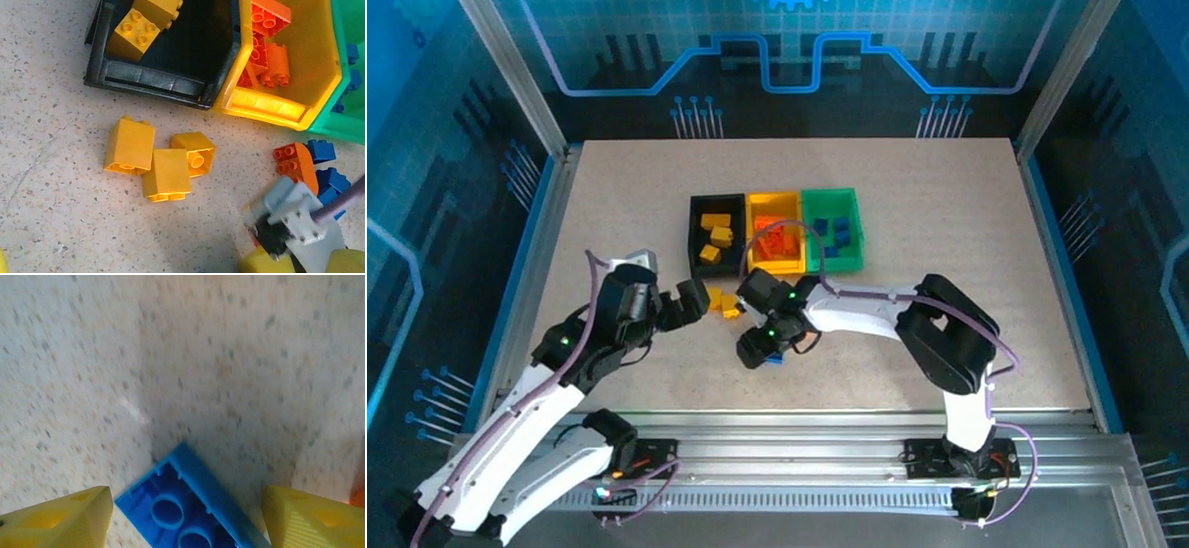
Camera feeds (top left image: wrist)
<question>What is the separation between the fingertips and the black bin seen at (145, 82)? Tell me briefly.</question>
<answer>20.4 cm away.</answer>
